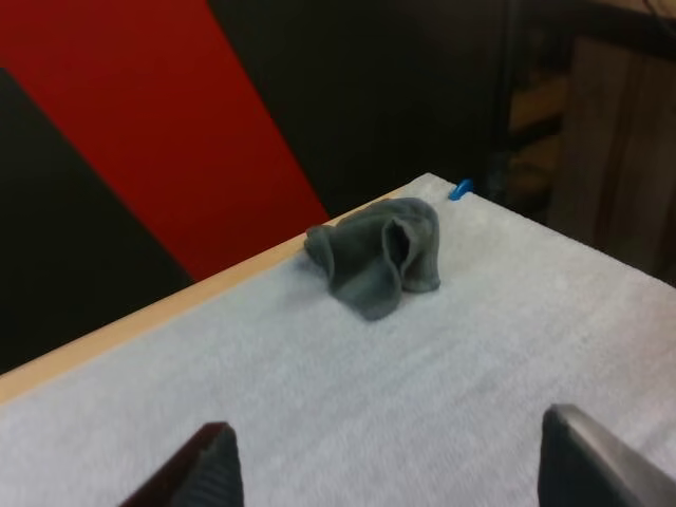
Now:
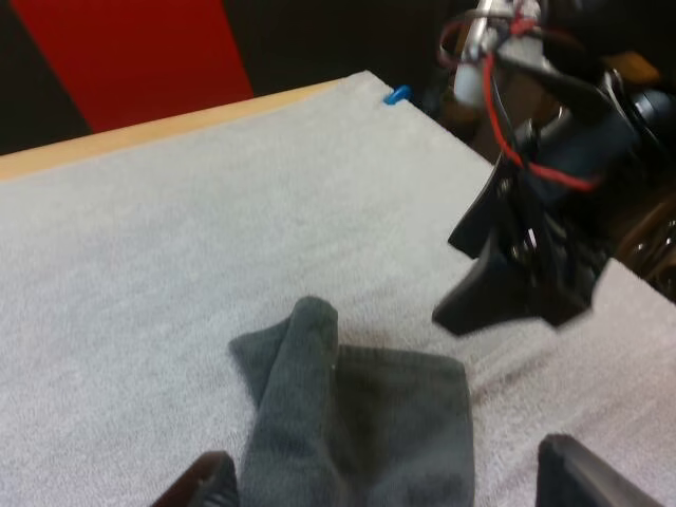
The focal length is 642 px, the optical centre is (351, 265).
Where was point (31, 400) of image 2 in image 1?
out of view
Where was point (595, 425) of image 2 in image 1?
out of view
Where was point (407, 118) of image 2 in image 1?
[474, 209]
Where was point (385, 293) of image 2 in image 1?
[485, 388]
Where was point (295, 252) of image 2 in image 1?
[389, 362]
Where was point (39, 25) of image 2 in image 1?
[131, 194]
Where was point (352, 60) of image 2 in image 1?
[412, 160]
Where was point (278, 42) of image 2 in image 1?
[341, 160]
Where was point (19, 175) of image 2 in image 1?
[132, 336]
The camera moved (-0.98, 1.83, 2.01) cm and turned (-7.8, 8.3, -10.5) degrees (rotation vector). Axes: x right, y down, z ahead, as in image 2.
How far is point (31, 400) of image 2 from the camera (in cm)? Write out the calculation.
In image 1: out of view, so can't triangulate
Estimated depth: about 44.9 cm
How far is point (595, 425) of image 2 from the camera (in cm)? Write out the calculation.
In image 1: out of view, so can't triangulate
Estimated depth: about 52.7 cm
